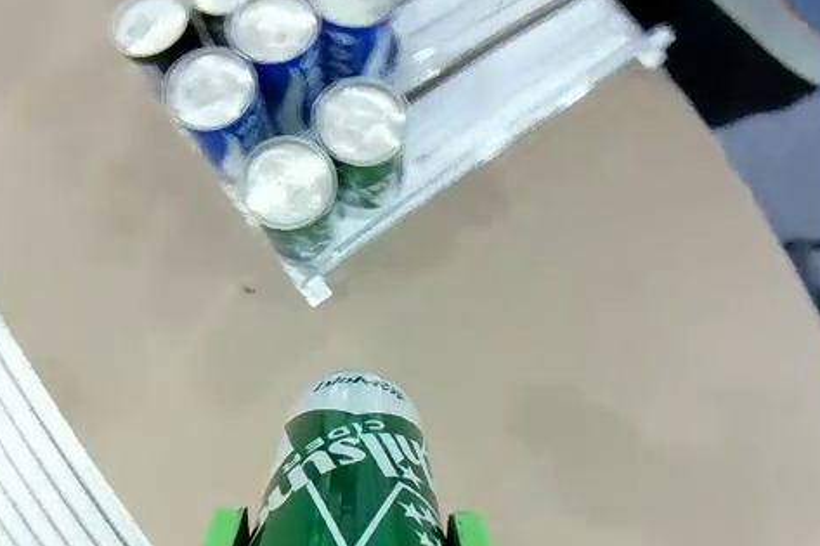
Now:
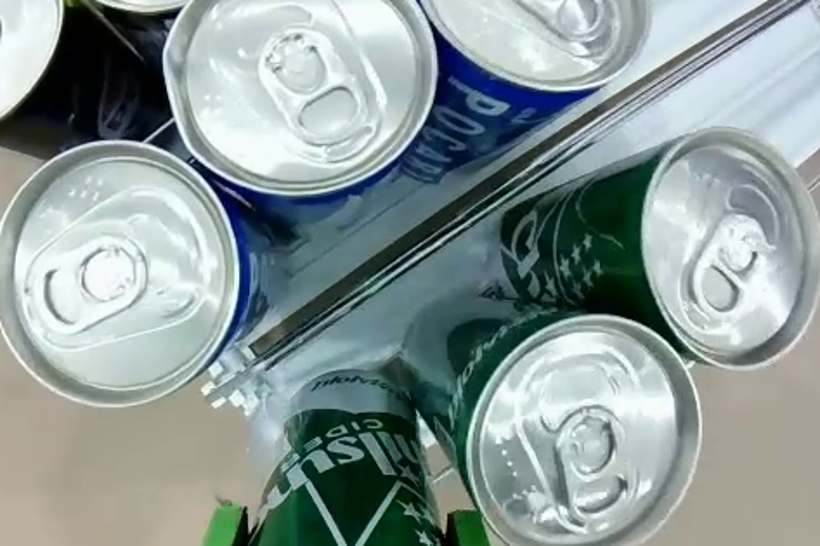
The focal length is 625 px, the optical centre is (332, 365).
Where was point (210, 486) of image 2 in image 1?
[233, 279]
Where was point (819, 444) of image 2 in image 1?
[633, 258]
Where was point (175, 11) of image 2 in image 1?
[227, 14]
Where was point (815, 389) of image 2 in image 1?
[620, 220]
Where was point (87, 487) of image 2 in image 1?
[159, 287]
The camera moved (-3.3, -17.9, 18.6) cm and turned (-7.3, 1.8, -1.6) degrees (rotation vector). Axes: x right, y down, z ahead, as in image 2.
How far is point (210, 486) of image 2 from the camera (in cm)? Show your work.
Same point in image 1: (233, 279)
Lens distortion: small
Corrected for the turn = (233, 279) rotated by (7.3, -1.8, 1.6) degrees = (213, 192)
Shift in y = 192 - 486 = -294 px
Pixels from centre = 192 - 365 = -173 px
Depth = (focal length * move down - pixels from centre * move ahead) / shift = (625 * (-17.9) - (-173) * 18.6) / (-294) = (-11187.5 - (-3217.8)) / (-294) = -7969.7 / (-294) = 27.1 cm
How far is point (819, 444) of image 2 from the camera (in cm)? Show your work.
Same point in image 1: (633, 258)
Lens distortion: too large to triangulate
Depth ≈ 26.2 cm
